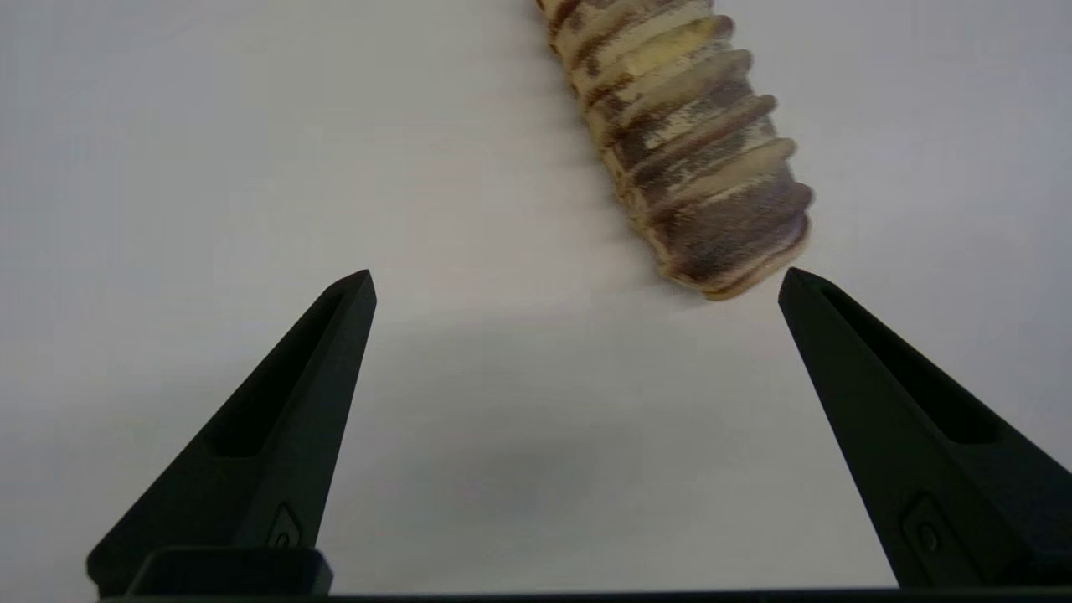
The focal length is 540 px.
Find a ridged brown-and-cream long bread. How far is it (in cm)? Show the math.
Position in the image: (693, 152)
Edges: (604, 162), (755, 93)
Span in the image = √((755 - 604)² + (162 - 93)²) = 166 px
True span ≈ 6.1 cm
Depth = focal length × true span / span in the image = 540 × 6.1 / 166 = 19.8 cm
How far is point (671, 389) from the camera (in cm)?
23.5
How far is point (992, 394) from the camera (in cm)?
26.0
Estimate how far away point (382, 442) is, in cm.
21.6
